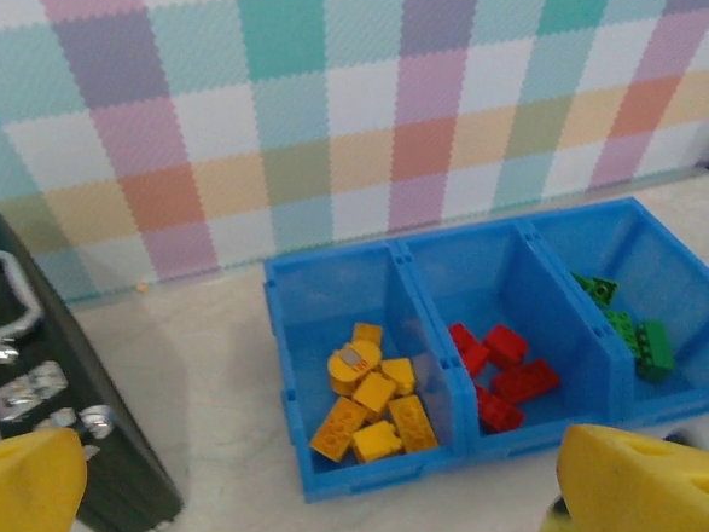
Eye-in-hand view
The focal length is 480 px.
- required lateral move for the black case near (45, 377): Left.
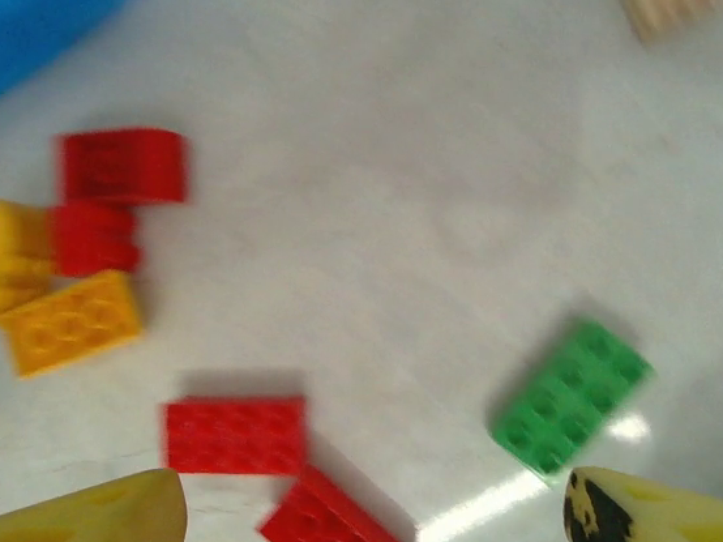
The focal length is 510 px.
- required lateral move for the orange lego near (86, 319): Left.
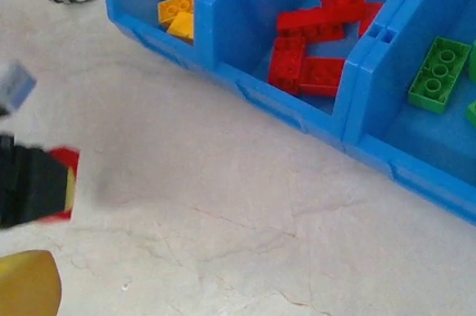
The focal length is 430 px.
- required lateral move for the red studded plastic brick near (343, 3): Right.
